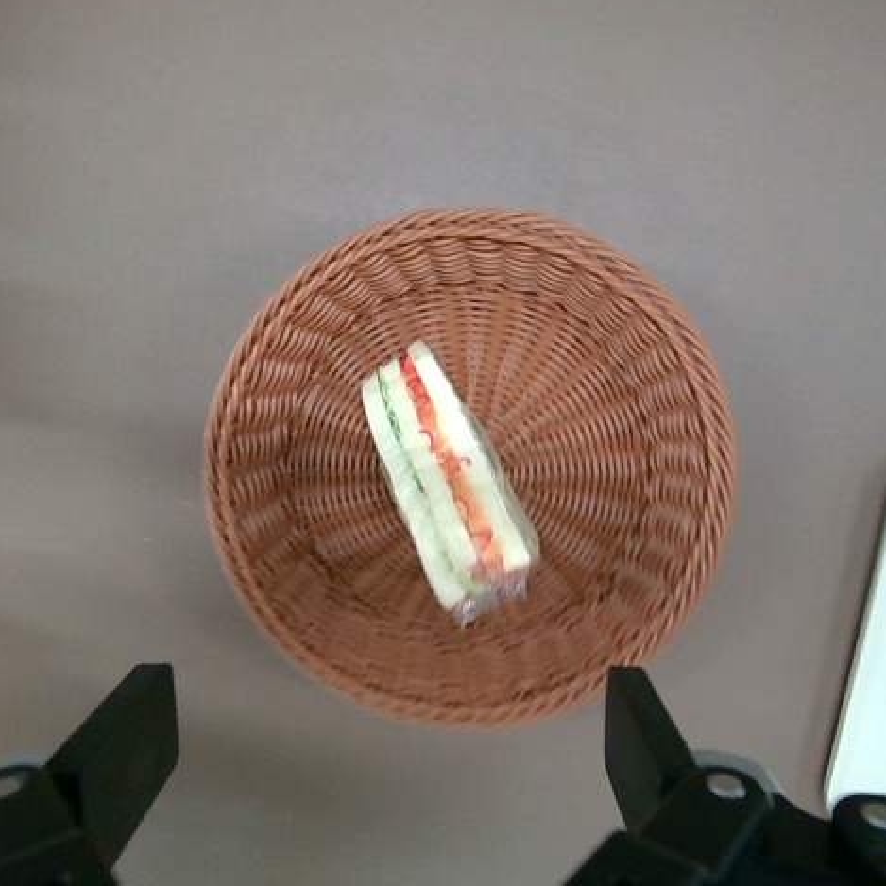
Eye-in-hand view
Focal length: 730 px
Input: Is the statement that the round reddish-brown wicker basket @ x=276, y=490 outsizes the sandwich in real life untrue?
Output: No
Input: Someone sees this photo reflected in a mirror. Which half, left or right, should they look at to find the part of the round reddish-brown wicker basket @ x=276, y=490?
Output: Right
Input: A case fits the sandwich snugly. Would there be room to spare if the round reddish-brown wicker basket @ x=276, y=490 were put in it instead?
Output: No
